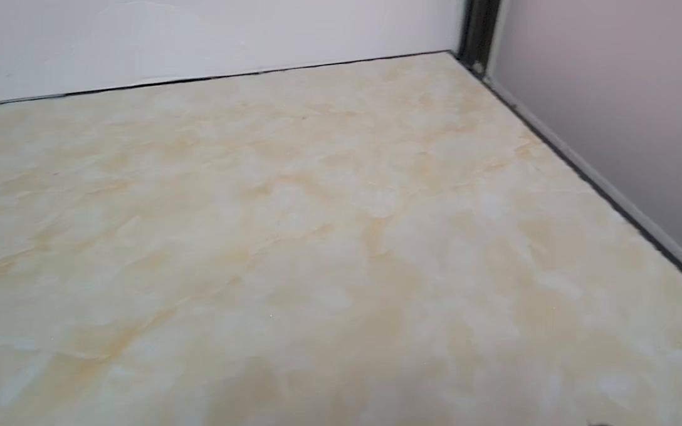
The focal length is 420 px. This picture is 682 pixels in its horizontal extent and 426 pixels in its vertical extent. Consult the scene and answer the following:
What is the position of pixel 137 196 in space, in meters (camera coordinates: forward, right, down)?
(0.314, -0.141, -0.011)

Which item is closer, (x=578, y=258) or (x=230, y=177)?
(x=578, y=258)

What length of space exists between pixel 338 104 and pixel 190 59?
0.161m

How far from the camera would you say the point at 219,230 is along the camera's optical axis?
0.286 meters

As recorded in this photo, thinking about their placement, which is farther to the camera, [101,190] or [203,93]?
[203,93]

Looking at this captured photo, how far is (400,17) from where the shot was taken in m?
0.486

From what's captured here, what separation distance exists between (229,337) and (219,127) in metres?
0.217

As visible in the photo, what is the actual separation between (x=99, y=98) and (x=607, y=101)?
474 millimetres

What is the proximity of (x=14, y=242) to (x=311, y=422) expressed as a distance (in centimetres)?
21.9

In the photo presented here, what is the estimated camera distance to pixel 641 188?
1.089 feet

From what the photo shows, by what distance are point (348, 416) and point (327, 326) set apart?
0.049 meters

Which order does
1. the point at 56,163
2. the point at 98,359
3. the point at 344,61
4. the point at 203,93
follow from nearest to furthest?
the point at 98,359, the point at 56,163, the point at 203,93, the point at 344,61

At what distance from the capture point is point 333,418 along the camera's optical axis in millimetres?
192

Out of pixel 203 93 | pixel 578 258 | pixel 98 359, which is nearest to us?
pixel 98 359

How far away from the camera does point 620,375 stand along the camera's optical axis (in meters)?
0.202

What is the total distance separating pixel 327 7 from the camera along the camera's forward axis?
1.507 feet

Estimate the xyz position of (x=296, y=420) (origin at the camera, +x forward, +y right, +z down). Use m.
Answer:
(0.193, -0.019, 0.088)

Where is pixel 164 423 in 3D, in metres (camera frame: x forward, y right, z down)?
(0.195, -0.077, 0.088)

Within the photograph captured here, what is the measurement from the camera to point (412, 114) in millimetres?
410

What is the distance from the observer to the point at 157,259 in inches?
10.55

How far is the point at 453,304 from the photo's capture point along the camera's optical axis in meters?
0.238

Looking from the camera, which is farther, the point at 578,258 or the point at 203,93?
the point at 203,93

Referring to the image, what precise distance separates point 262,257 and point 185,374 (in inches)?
3.08
